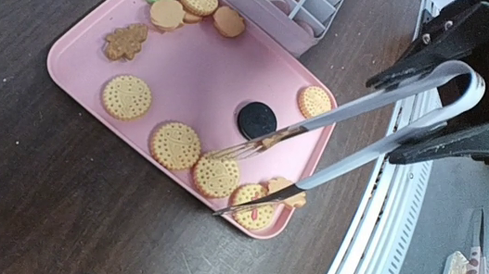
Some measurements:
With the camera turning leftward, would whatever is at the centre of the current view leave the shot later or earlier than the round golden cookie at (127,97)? earlier
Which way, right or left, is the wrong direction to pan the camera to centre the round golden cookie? right
